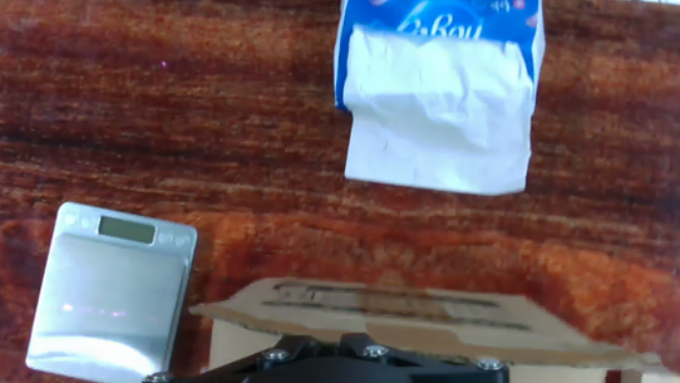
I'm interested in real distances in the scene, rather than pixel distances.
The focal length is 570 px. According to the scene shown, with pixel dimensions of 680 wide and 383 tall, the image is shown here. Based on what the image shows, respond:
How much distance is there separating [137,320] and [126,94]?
17.4cm

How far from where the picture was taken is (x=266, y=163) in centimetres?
44.3

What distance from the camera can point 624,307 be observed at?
0.44m

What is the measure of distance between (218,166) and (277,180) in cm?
4.7

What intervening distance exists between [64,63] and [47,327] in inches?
7.99

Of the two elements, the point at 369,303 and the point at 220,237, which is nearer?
the point at 369,303

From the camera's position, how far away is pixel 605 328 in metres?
0.44

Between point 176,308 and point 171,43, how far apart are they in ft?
0.67

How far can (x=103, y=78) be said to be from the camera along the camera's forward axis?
44.4cm

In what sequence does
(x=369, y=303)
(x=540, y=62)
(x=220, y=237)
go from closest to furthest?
(x=369, y=303) → (x=540, y=62) → (x=220, y=237)

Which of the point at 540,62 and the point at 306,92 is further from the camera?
the point at 306,92

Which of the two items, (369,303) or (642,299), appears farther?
(642,299)

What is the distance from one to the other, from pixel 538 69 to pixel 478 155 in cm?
7.3

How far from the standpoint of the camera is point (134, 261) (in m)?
0.42

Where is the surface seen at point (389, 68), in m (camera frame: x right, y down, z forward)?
(0.035, -0.086, 0.399)

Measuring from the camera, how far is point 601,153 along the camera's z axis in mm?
446

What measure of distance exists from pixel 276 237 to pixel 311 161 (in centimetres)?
6.6

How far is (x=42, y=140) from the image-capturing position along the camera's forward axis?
1.448 ft

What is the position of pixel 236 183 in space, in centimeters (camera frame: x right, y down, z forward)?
(-8.1, -0.6, 44.2)

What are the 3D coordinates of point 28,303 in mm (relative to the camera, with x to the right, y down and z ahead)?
(-242, 87, 436)

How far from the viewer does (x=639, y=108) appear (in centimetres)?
44.8

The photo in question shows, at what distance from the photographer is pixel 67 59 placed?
0.45m

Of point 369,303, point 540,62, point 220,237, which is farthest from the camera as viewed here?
point 220,237
